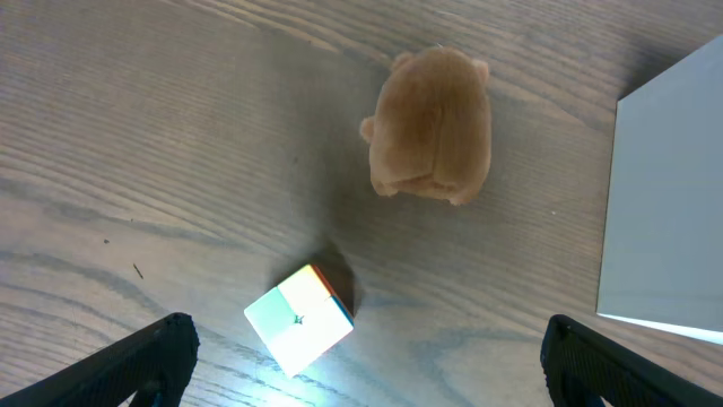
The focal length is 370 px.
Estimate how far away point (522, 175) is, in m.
0.302
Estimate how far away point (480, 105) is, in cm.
23.5
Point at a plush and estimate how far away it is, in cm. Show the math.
Position in the image: (425, 131)
Edges: (425, 50), (425, 196)
Apparent span = 196 − 50 = 146 px
Physical span ≈ 9.8 cm
Depth = focal length × physical span / apparent span = 370 × 9.8 / 146 = 24.8 cm
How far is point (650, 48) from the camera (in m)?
0.331
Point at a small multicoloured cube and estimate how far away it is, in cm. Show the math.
Position in the image: (299, 318)
Edges: (266, 344), (335, 295)
Apparent span = √((335 − 266)² + (344 − 295)²) = 85 px
Physical span ≈ 5.0 cm
Depth = focal length × physical span / apparent span = 370 × 5.0 / 85 = 21.8 cm
